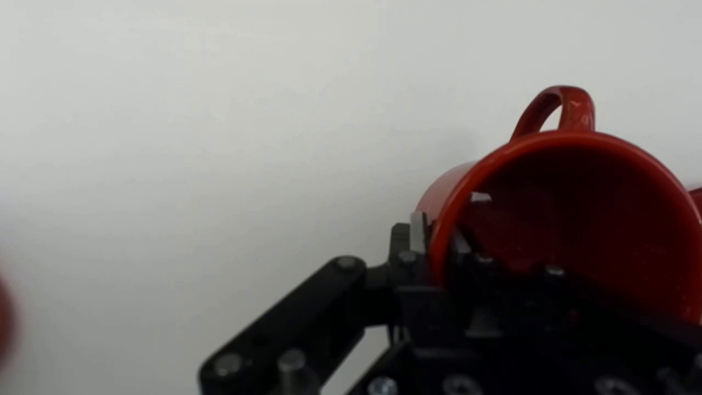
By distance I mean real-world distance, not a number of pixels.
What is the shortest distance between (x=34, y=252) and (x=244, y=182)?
0.154 m

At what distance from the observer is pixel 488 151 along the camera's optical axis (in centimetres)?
25.4

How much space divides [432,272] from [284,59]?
0.611ft

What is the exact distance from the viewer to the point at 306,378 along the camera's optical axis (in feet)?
0.290

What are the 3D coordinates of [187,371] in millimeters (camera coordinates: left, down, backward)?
(110, 115, -269)

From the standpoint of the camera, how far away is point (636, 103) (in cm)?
24.8

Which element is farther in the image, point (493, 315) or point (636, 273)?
point (636, 273)

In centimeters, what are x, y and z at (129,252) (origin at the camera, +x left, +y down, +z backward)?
(15.0, 3.6, -27.1)

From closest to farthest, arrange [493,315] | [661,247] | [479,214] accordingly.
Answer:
[493,315] < [661,247] < [479,214]

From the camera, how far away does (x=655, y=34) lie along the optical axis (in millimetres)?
247

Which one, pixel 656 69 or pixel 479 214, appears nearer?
pixel 479 214

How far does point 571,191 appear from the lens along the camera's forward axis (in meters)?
0.176

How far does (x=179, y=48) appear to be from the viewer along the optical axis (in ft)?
0.879

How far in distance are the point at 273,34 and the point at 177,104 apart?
3.11 inches

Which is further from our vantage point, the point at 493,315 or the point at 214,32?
the point at 214,32

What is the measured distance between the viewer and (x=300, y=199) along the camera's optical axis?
0.863ft

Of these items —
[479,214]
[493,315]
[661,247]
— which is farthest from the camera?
[479,214]

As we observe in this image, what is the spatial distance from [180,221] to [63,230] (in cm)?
8.2

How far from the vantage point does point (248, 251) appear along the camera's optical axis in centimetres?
26.6

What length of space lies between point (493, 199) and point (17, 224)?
1.017ft

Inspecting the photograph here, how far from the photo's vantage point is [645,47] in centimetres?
24.7

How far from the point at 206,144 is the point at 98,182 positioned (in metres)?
0.079

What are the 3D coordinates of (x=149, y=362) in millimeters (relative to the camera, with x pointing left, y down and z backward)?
(136, 110, -271)
